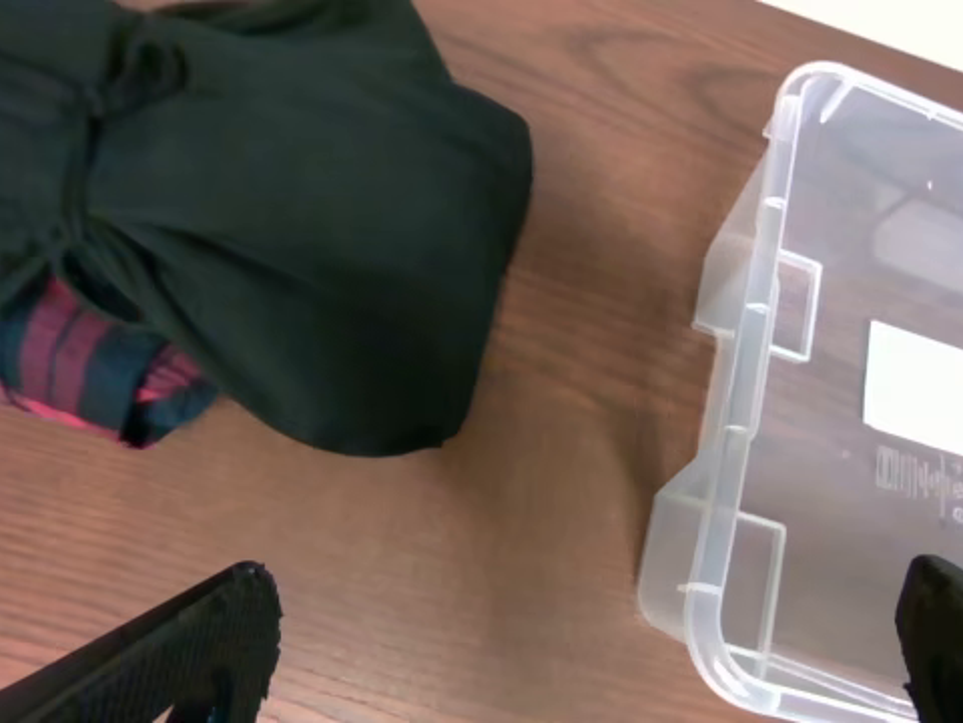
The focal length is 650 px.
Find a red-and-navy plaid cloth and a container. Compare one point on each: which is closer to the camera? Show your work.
Red-and-navy plaid cloth: at (85, 370), depth ≈ 26.7 cm
Container: at (955, 310), depth ≈ 42.6 cm
Comparison: 26.7 < 42.6
Answer: red-and-navy plaid cloth
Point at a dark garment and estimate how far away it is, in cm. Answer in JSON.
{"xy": [237, 159], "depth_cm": 27.9}
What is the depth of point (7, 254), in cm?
23.8
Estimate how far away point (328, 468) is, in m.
0.33
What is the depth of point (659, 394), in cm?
37.7
